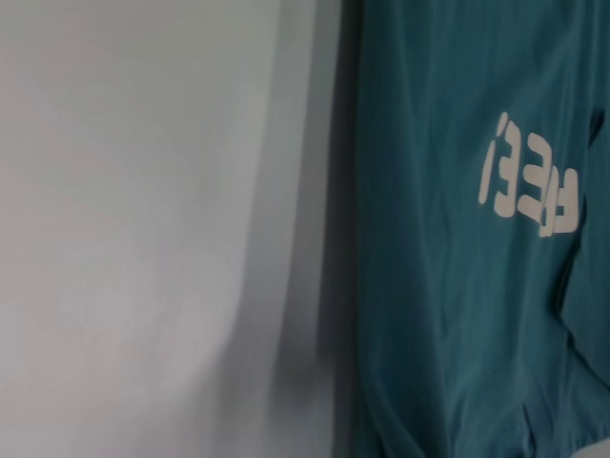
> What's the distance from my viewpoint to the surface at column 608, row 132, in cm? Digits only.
48.4
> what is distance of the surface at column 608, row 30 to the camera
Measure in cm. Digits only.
46.1
